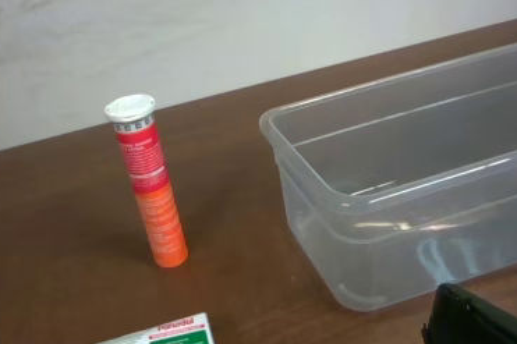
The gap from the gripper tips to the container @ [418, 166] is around 13.6 in.
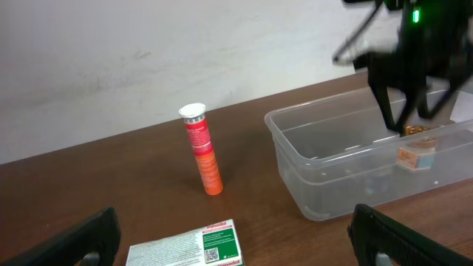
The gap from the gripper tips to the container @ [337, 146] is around 13.3 in.
